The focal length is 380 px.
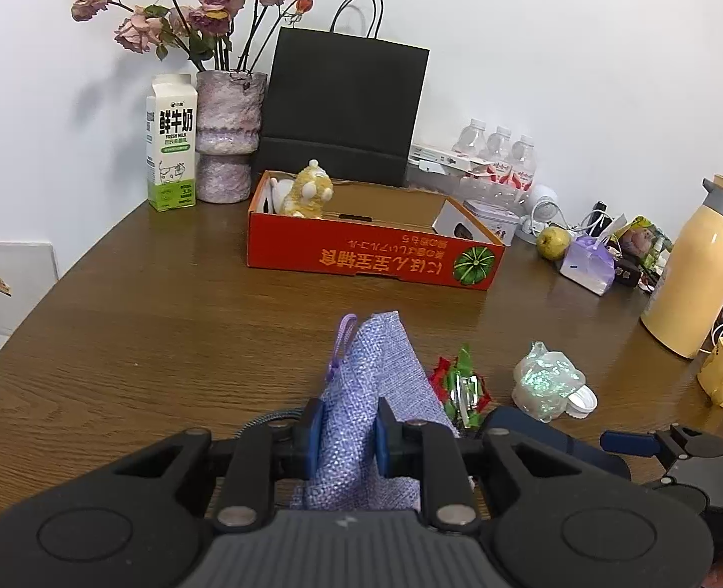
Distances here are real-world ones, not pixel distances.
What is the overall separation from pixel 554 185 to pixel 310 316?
0.723 metres

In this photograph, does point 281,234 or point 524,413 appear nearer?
point 524,413

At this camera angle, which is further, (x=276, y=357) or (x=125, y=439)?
(x=276, y=357)

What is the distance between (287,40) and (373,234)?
0.380m

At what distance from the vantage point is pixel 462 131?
714mm

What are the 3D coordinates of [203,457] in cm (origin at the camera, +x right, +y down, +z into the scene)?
(-4.0, 4.1, 8.2)

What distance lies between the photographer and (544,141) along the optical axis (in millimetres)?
733

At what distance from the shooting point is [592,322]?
49.7 centimetres

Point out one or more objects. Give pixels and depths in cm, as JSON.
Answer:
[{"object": "desk", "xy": [149, 341], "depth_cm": 29.5}]

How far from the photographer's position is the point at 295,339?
0.338 meters

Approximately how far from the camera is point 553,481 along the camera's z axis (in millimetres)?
64

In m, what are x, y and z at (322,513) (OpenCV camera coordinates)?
(-0.007, 0.039, 0.058)

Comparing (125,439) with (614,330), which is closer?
(125,439)

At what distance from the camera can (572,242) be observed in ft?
2.012

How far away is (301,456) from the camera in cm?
9.2

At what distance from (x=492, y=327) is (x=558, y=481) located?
37.6cm

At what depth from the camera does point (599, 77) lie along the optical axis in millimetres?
647

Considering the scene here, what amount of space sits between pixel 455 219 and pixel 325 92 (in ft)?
1.007
